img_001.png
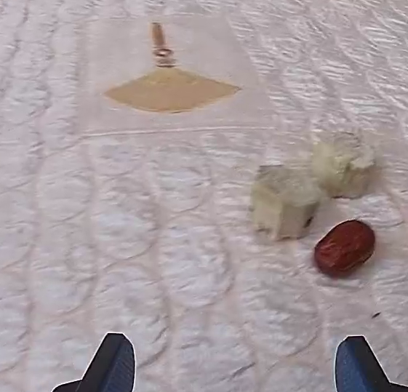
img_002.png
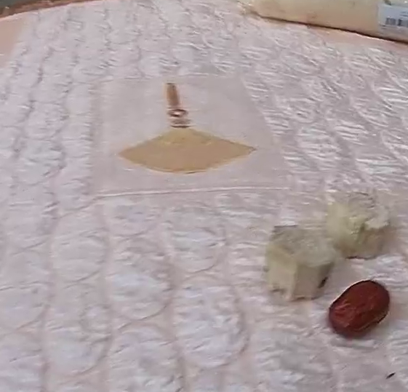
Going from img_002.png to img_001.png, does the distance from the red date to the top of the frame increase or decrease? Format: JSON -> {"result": "decrease"}
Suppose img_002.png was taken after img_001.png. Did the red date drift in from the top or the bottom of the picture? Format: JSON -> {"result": "the top"}
